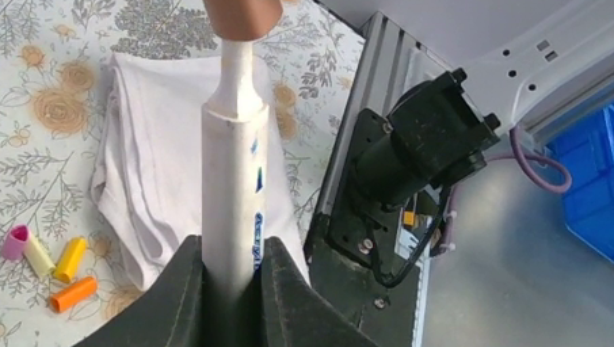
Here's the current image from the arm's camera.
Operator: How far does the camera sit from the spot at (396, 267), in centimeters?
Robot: 56.9 cm.
